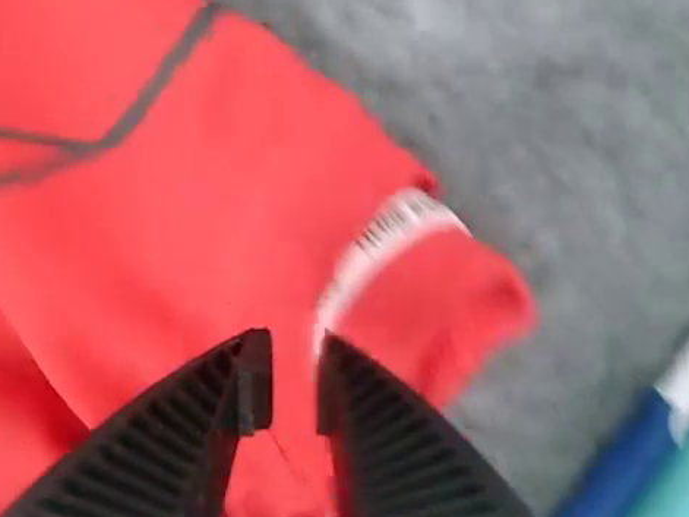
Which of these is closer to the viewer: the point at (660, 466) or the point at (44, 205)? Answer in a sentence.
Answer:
Between the point at (660, 466) and the point at (44, 205), the one more in the foreground is the point at (44, 205).
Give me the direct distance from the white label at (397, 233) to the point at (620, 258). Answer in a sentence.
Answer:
The segment joining the white label at (397, 233) and the point at (620, 258) has a length of 64 millimetres.
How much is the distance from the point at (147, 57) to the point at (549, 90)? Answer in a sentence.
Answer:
The real-world distance between the point at (147, 57) and the point at (549, 90) is approximately 97 millimetres.
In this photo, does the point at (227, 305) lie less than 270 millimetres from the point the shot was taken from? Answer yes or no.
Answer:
Yes.
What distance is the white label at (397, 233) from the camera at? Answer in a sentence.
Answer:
Along the camera's viewing axis, the white label at (397, 233) is 161 millimetres out.
